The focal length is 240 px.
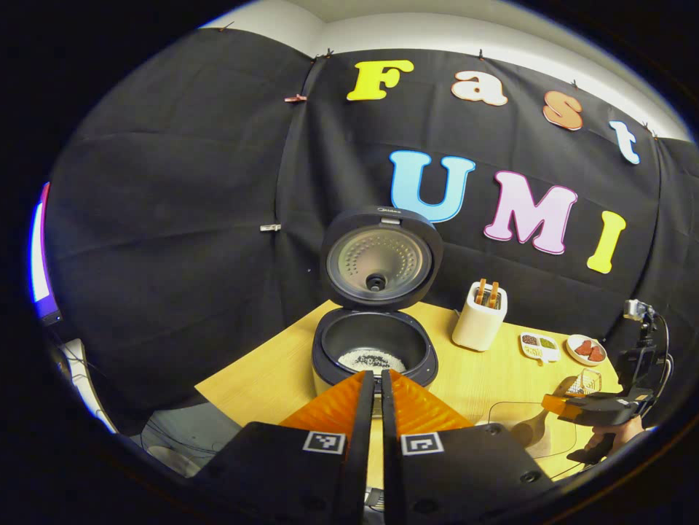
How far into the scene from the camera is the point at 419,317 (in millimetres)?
758

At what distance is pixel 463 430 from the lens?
59 millimetres

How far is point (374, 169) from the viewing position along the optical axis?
2.895 feet

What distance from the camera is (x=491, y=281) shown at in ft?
2.62

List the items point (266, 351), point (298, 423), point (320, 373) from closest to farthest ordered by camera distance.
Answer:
point (298, 423) → point (320, 373) → point (266, 351)

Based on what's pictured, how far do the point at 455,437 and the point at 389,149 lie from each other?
980 millimetres

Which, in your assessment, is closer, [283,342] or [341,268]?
[341,268]

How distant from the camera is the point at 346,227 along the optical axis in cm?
39.1

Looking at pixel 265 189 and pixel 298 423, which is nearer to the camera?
pixel 298 423

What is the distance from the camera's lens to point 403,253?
0.43 m

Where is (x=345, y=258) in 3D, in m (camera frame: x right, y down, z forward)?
(-0.008, -0.009, 0.444)

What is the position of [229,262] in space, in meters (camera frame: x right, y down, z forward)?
(-0.483, -0.001, 0.858)

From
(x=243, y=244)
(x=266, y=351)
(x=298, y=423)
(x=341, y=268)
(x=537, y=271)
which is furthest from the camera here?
(x=243, y=244)

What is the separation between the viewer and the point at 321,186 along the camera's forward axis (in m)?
0.98

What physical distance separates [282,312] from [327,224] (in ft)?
1.80

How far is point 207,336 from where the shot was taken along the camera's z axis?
78.4 cm

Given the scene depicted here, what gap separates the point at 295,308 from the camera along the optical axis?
3.707 feet

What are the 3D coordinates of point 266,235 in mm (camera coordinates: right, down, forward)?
(-371, -133, 1000)

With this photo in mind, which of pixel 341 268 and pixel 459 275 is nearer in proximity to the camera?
pixel 341 268

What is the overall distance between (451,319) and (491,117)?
2.967ft

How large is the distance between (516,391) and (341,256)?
0.56m

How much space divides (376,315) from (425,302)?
53.1 cm

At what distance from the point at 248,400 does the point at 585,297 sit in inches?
48.22
